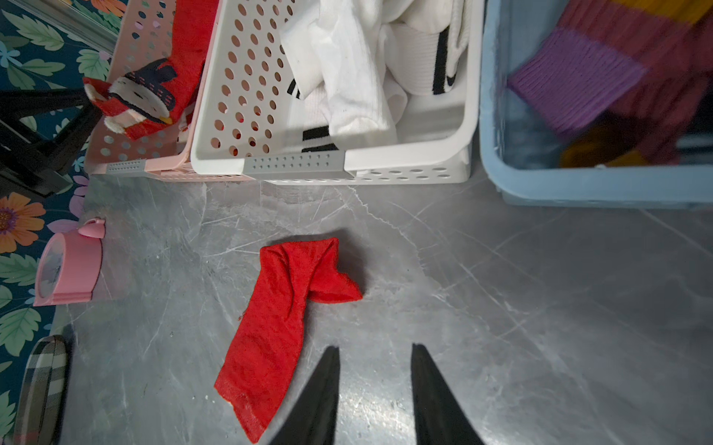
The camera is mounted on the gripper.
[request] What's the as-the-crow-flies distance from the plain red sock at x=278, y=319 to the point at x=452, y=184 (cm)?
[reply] 19.1
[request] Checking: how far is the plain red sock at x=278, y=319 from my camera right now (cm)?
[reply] 23.3
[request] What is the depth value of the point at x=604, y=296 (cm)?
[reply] 14.3
